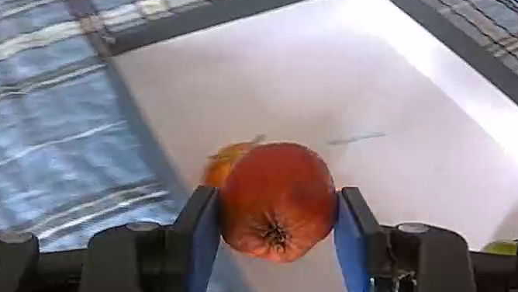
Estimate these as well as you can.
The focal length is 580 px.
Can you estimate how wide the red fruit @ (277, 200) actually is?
about 1.1 inches
